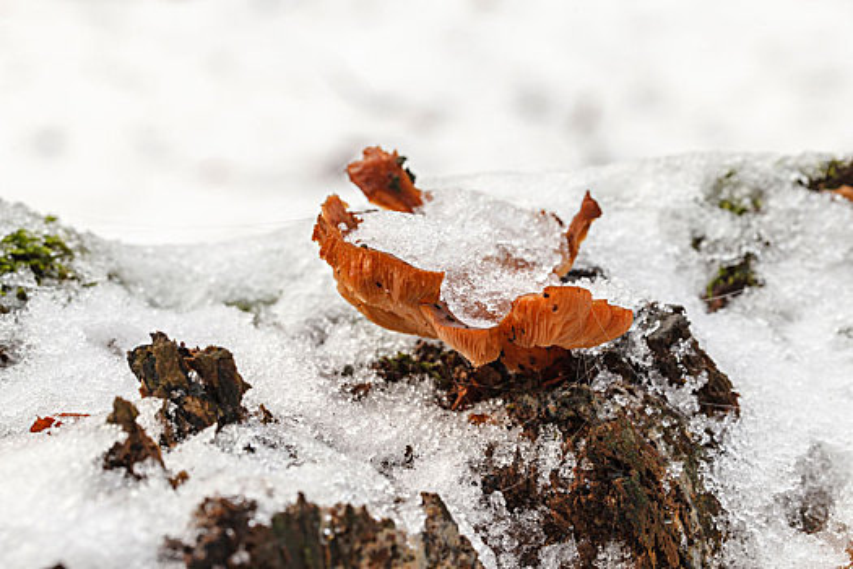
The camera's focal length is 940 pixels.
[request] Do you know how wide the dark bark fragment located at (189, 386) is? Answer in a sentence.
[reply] A grasp on the dark bark fragment located at (189, 386) requires a jaw opening of about 24 mm.
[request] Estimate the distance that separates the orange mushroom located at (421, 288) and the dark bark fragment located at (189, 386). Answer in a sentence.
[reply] The vector from the orange mushroom located at (421, 288) to the dark bark fragment located at (189, 386) has a length of 47 mm.
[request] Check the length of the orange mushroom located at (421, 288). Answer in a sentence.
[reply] The length of the orange mushroom located at (421, 288) is about 62 mm.
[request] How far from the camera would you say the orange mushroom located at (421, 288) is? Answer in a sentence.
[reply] From the viewpoint of this photo, the orange mushroom located at (421, 288) is 178 mm away.
